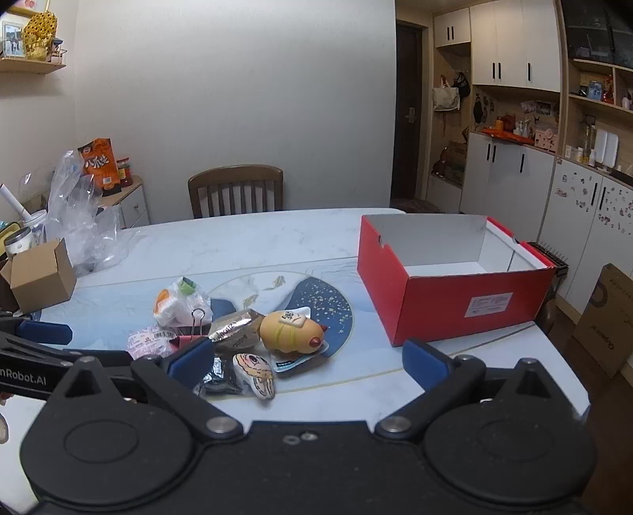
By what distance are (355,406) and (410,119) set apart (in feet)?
10.793

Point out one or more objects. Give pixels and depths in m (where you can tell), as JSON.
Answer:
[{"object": "yellow hot-dog toy", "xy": [291, 331], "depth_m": 0.323}, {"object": "small cardboard box", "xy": [42, 275]}, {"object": "gold foil packet", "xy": [234, 329], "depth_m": 0.337}]

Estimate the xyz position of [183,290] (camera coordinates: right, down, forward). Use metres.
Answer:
(-0.162, 0.025, 0.353)

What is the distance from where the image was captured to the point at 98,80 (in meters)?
0.905

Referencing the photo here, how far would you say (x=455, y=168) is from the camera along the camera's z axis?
2.544 meters

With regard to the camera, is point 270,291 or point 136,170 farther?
point 136,170

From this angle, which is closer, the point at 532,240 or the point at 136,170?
the point at 136,170

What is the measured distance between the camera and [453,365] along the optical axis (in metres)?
0.089

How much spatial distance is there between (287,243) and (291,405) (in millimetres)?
401

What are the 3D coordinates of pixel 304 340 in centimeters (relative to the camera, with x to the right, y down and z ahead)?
(-0.6, 7.7, 32.2)

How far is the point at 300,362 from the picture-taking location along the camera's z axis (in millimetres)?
329

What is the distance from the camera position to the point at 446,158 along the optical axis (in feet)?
8.691

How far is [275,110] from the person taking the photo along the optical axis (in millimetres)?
1215

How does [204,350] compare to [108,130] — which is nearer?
[204,350]

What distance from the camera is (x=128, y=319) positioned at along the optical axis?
1.356ft

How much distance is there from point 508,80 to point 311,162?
182.1 centimetres

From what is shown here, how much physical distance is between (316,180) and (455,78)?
248.4cm

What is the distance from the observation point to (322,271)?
1.781ft
